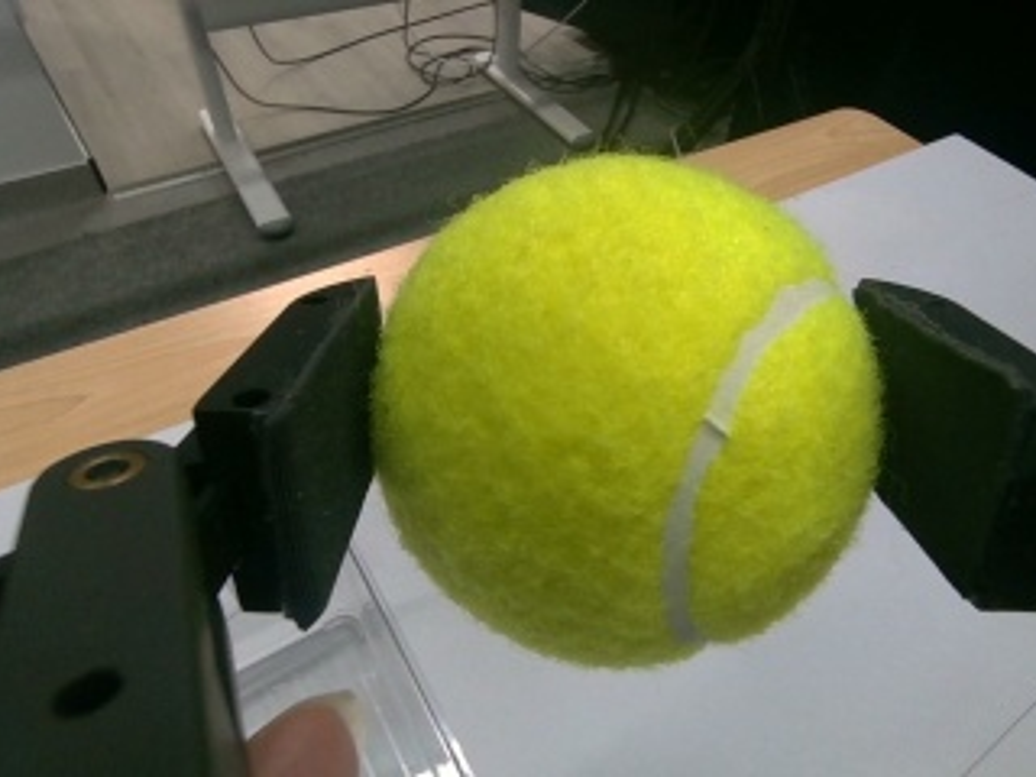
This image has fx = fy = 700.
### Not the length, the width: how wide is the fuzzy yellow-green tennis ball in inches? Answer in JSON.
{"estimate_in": 2.7}

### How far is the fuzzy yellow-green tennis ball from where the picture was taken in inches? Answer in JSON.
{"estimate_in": 3.0}

